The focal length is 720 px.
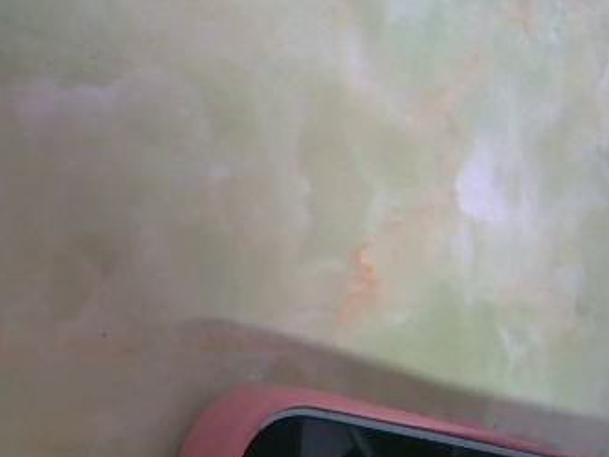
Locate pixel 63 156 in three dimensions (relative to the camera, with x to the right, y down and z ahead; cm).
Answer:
(-3.0, -0.9, 8.9)

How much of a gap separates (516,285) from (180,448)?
9.3 cm

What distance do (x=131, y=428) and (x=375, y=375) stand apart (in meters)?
0.050

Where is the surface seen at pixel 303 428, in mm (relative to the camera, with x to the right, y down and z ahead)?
(0, 28, 99)

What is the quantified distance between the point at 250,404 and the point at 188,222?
2.7 cm

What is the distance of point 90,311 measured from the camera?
9.0cm

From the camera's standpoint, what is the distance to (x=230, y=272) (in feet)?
0.349

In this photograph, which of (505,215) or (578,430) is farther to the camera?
(578,430)

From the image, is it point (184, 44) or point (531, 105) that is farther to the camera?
point (531, 105)

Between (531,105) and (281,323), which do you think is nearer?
(281,323)

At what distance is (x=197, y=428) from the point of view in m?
0.098

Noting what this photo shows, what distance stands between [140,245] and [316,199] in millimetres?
34

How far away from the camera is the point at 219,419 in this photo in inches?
3.80

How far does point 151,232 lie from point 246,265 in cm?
1.7

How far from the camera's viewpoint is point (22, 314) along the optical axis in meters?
0.084

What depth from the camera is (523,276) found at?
0.165 metres

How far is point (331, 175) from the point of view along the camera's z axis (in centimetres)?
12.2

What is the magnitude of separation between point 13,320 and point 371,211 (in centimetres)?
6.7

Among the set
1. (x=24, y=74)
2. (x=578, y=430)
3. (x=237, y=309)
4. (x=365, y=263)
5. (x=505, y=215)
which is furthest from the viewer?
(x=578, y=430)

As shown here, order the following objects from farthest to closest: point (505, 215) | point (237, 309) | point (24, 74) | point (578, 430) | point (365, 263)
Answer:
point (578, 430) → point (505, 215) → point (365, 263) → point (237, 309) → point (24, 74)

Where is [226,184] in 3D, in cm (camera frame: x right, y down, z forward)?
(-1.2, -0.6, 10.7)

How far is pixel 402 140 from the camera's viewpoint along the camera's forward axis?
13.6 cm

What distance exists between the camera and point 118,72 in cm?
9.5
